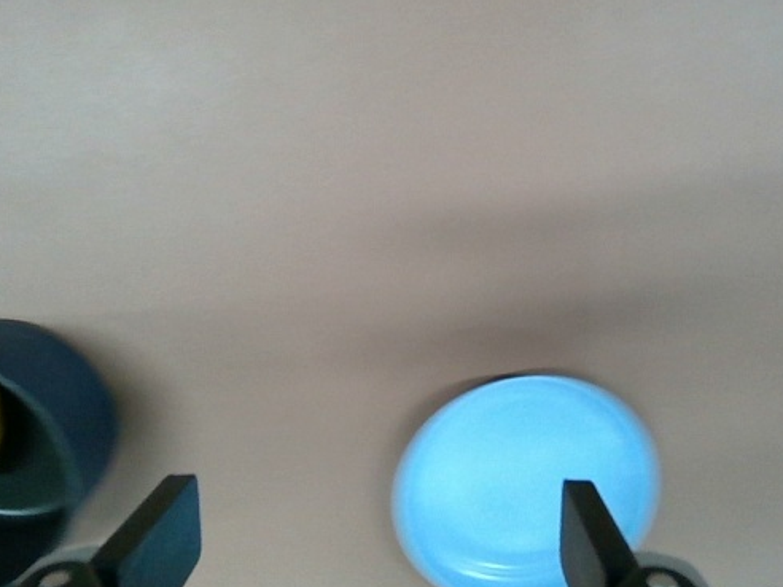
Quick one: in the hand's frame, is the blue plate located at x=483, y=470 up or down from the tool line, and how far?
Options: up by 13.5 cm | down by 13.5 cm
down by 13.5 cm

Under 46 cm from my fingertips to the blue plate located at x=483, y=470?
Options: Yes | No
Yes

